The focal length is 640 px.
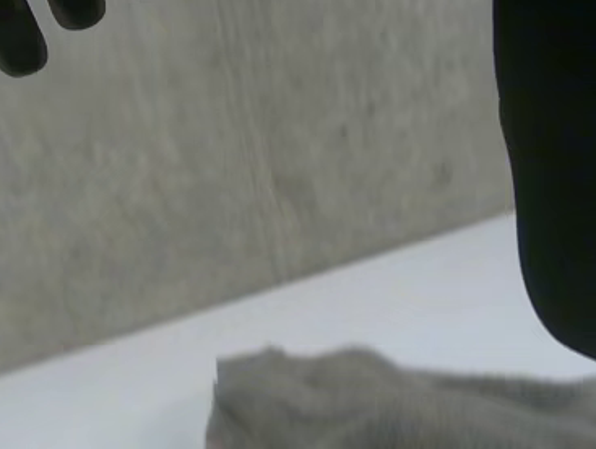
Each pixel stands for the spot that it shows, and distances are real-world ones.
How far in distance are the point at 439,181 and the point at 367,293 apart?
0.602 feet

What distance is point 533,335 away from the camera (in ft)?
1.798

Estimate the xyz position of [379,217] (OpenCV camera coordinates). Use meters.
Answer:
(0.093, -0.009, 0.744)

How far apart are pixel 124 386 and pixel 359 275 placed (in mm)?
277

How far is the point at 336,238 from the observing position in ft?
2.402

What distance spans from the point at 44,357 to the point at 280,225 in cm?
28.3

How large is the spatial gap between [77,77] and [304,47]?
23.3 centimetres

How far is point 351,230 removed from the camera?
0.736 meters

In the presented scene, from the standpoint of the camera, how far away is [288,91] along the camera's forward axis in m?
0.674

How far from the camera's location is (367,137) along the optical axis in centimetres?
71.7

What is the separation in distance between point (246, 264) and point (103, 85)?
0.240 metres

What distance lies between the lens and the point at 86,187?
0.626 metres

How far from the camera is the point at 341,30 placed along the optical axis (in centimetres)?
67.8

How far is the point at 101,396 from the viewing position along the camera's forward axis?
0.563 metres

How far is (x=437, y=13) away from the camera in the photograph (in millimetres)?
711

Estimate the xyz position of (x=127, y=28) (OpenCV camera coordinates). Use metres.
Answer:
(-0.165, -0.189, 0.606)

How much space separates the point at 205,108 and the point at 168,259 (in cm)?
16.3

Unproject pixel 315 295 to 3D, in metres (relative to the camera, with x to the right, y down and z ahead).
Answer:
(0.018, 0.075, 0.682)
